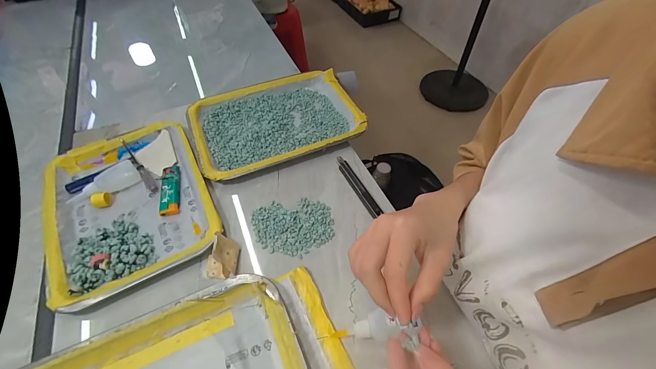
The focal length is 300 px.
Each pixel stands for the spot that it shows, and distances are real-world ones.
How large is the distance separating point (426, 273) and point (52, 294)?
39.8 centimetres

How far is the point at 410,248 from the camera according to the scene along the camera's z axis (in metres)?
0.227

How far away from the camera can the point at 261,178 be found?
17.49 inches

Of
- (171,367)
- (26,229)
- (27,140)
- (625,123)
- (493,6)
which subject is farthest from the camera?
(493,6)

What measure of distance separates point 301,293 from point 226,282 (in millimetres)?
82

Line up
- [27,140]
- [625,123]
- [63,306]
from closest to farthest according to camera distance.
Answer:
[625,123]
[63,306]
[27,140]

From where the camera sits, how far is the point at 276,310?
1.000ft

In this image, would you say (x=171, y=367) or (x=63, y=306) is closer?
(x=171, y=367)

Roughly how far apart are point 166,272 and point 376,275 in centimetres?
25.5

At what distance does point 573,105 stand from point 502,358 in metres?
0.209

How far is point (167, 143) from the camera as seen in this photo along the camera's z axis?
1.568ft

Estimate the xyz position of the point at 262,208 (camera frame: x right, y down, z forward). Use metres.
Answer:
(-0.089, 0.033, 0.402)

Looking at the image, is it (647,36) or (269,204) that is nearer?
(647,36)

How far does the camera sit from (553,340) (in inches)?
7.90

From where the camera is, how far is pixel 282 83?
56.5 centimetres

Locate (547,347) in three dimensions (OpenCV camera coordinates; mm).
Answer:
(152, 113, 206)

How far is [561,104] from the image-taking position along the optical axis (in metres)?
0.219

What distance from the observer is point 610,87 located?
18.7cm

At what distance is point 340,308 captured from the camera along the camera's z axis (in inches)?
12.83

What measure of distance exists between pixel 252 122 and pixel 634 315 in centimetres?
49.7

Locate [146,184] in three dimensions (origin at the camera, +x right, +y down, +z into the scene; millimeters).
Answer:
(-265, 0, 435)

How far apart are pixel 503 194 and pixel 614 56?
115 mm

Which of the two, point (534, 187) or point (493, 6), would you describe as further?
point (493, 6)
